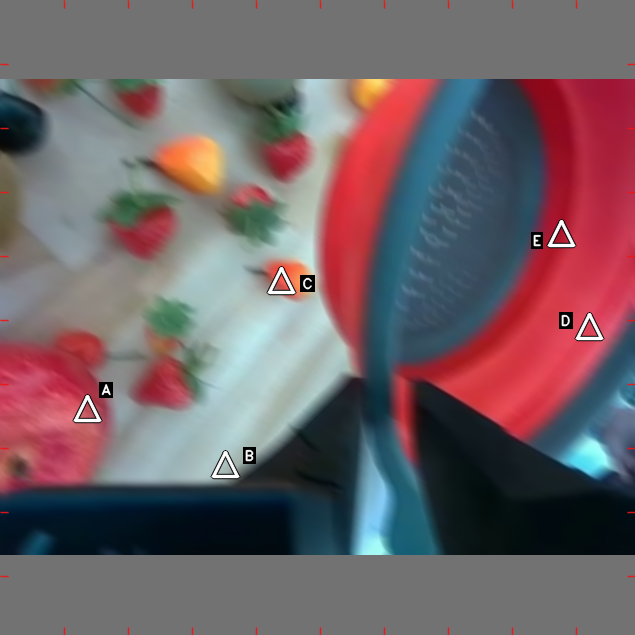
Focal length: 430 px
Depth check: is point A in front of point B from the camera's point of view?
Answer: yes
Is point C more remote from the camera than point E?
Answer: yes
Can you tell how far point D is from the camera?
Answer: 7 in
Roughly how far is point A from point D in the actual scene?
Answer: 8 in
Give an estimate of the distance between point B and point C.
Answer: 6 in
